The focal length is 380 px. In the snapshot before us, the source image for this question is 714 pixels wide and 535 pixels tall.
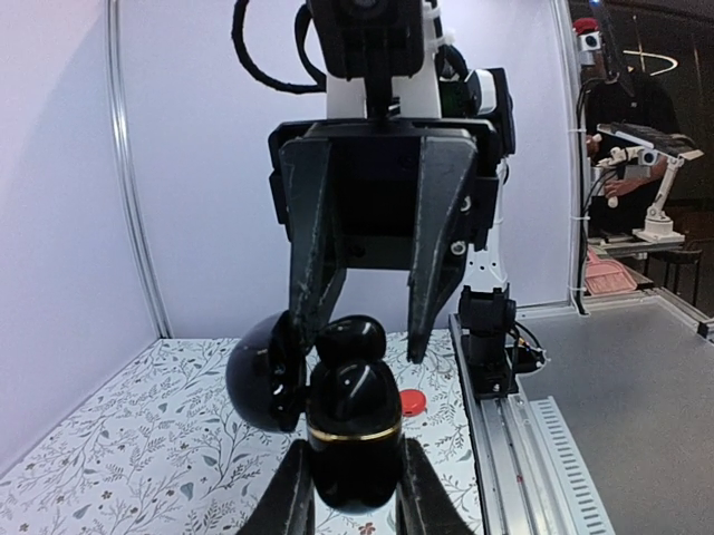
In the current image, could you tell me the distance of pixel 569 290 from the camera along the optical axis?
756mm

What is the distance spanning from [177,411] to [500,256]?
1.885ft

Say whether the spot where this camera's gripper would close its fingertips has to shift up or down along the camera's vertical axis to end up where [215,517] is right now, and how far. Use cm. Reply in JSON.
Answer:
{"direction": "down", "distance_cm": 24.4}

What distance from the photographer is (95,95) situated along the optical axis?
0.698 metres

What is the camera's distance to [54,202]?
0.596 meters

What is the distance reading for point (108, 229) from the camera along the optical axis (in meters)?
0.764

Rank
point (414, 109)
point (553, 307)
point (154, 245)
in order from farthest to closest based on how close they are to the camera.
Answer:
point (154, 245) > point (553, 307) > point (414, 109)

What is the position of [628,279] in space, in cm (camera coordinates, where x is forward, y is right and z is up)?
(79.5, 69.9, -4.2)

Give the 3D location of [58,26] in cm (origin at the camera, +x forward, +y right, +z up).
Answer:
(54.2, -64.2, 51.5)

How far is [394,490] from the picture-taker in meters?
0.076

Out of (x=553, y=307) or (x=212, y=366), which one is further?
(x=553, y=307)

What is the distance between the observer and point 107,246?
76.0 cm

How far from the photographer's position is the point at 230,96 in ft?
2.441

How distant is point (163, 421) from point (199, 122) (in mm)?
625

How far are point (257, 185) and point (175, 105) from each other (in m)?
0.285

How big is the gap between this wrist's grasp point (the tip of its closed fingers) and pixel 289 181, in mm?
93

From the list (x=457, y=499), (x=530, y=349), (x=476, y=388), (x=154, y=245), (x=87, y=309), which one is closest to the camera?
(x=457, y=499)

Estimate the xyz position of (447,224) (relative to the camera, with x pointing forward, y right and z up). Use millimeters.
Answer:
(117, 30, 12)

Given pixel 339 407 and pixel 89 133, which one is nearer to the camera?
pixel 339 407

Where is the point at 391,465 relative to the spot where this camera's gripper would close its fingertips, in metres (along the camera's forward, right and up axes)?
(-0.019, 0.008, 0.008)

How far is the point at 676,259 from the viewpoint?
122.1cm

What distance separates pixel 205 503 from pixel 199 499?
0.042 ft

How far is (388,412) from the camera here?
0.251 feet

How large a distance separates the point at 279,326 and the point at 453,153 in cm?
8.7

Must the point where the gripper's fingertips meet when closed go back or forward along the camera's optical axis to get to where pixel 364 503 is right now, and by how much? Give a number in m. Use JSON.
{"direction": "back", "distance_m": 0.021}

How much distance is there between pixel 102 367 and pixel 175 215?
0.395 m
